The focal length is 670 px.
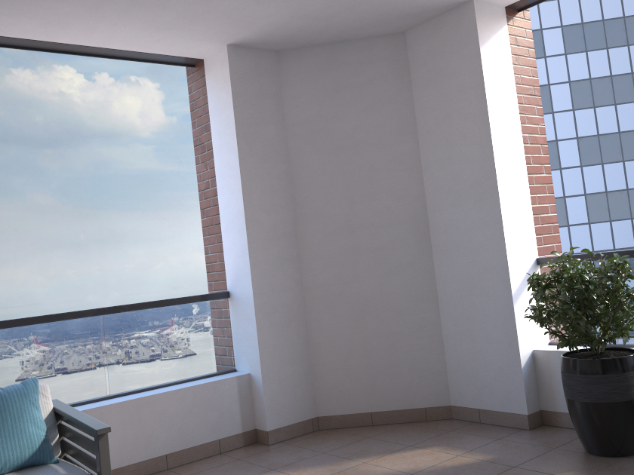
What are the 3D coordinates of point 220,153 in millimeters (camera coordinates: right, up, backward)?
(-724, 634, -5022)

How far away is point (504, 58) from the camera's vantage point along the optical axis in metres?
4.66

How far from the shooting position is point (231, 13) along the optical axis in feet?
14.1

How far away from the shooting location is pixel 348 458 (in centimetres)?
424

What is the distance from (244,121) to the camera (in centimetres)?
489

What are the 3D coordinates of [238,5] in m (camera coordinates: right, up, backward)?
(-0.50, 1.46, -4.17)

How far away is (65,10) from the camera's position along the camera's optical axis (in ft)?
13.0

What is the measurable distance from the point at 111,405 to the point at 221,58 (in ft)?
8.37

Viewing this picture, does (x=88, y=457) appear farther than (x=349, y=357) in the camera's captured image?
No

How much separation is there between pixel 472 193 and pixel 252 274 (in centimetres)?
165

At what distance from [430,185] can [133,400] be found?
2546 mm

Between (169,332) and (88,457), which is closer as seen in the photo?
(88,457)

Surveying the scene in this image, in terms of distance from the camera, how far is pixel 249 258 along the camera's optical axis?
15.8 ft

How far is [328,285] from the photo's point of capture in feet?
16.6

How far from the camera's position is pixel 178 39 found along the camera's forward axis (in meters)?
4.65

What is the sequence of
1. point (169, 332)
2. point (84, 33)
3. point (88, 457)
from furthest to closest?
point (169, 332)
point (84, 33)
point (88, 457)

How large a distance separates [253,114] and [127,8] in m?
1.24

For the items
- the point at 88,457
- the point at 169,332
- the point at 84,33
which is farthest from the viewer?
the point at 169,332

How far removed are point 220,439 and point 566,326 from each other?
2.44 meters

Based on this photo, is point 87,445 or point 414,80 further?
point 414,80

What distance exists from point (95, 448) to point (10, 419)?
1.52ft

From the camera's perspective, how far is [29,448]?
10.5 ft

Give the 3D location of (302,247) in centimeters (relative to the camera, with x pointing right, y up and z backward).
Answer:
(-11, -8, -508)
